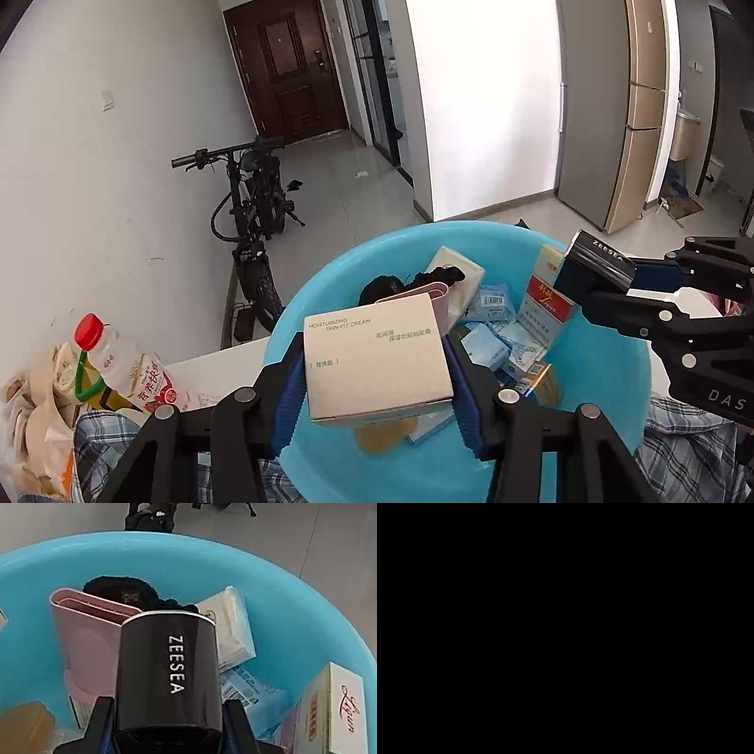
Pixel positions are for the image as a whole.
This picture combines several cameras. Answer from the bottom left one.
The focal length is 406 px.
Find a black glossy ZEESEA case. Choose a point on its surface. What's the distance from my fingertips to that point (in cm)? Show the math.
Where the fingertips would meet: pixel (167, 717), depth ≈ 12.9 cm
Black glossy ZEESEA case: pixel (170, 686), depth ≈ 10.8 cm
Ahead = object depth − fingertip depth = 10.8 − 12.9 = -2.1 cm
Right of the fingertips ≈ 0.0 cm
Down from the fingertips ≈ -1.4 cm
Distance = √(ahead² + right² + down²) = √((-2.1)² + 0.0² + (-1.4)²) = 2.5 cm
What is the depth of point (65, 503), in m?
1.392
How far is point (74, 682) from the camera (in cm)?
26.4
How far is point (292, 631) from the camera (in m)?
0.253
